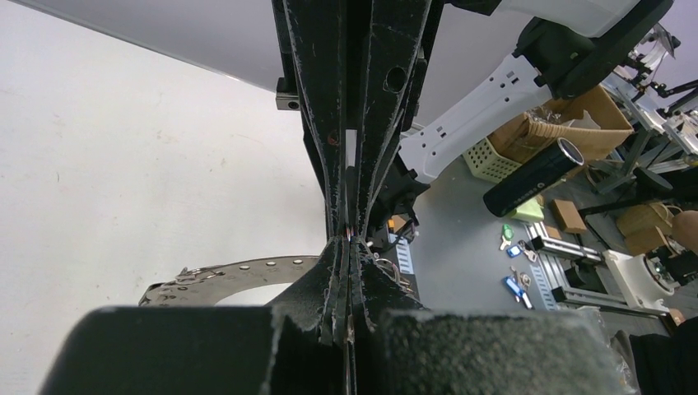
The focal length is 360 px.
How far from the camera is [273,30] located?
2.027 ft

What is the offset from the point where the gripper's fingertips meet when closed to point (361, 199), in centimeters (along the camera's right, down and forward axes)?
(0.5, -1.9, 0.7)

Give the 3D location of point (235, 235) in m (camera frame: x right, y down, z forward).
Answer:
(-0.160, 0.048, 0.484)

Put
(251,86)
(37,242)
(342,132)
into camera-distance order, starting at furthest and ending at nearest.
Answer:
(251,86), (37,242), (342,132)

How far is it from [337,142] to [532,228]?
859mm

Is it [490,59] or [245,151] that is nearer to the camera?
[245,151]

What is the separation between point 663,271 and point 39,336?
1201 millimetres

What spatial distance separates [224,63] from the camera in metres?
0.650

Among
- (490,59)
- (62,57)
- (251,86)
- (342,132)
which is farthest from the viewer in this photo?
(490,59)

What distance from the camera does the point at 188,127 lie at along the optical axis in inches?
21.50

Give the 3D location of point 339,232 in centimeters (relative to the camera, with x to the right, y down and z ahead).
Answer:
(-0.6, 1.4, 15.9)

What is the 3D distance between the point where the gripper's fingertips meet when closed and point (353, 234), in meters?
0.010

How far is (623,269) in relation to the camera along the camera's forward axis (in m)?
0.912

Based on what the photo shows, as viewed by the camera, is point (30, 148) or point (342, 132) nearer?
point (342, 132)

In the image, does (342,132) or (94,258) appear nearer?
(342,132)

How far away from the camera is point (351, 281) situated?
9.6 cm

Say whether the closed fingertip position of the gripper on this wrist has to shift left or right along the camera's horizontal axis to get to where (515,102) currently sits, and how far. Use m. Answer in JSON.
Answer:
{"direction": "right", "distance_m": 0.195}

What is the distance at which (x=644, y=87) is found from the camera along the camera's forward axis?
2.615 m

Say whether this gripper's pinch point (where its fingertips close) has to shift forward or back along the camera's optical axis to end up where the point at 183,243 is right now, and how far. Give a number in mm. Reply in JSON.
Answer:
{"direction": "forward", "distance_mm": 294}

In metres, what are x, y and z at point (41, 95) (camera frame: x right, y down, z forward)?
(-0.406, -0.136, 0.459)

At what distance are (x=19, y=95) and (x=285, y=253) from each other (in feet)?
1.279

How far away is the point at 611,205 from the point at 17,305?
3.794 metres

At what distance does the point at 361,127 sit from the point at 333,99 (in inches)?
0.64

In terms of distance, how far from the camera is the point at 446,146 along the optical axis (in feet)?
1.598

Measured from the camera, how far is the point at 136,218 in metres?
0.432

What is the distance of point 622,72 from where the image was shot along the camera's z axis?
267.9cm

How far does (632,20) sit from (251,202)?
1.622 feet
